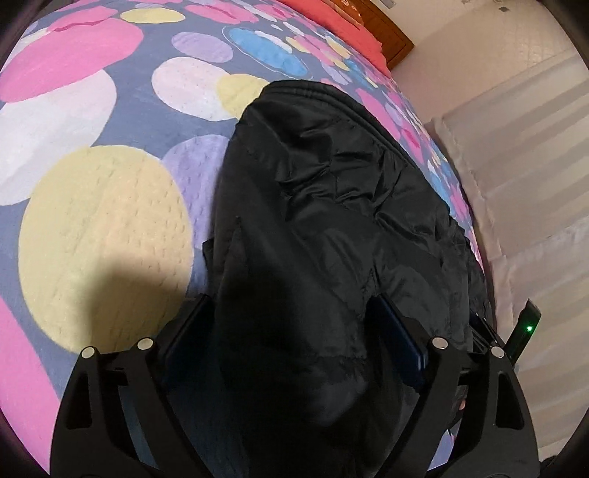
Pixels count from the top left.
(1) In three-dimensional space, how far apart are the point at (x=127, y=128) and the point at (x=304, y=44)?
Options: 74.7cm | 49.5cm
Solution: 49.5cm
(2) What's the depth of the point at (x=323, y=386) in this frame?
Options: 2.3cm | 7.3cm | 12.9cm | 4.1cm
Solution: 7.3cm
(3) Which one is less deep in the scene, the point at (x=180, y=122) or the point at (x=341, y=128)?
Options: the point at (x=180, y=122) | the point at (x=341, y=128)
Solution: the point at (x=180, y=122)
(4) Find out if the point at (x=304, y=44) is farther than 21cm from the camera
Options: Yes | No
Solution: Yes
(5) How far does the point at (x=127, y=128) lie from the point of view of this shot?
Options: 9.5cm | 2.5cm | 4.8cm | 1.3cm
Solution: 9.5cm
(6) What's the distance from my viewpoint to the point at (x=158, y=242)?
Options: 9.2cm | 5.8cm
Solution: 9.2cm
(7) Work out how far the point at (x=341, y=128) is from the point at (x=158, y=242).
Options: 5.7cm | 9.1cm | 3.6cm | 14.3cm
Solution: 14.3cm
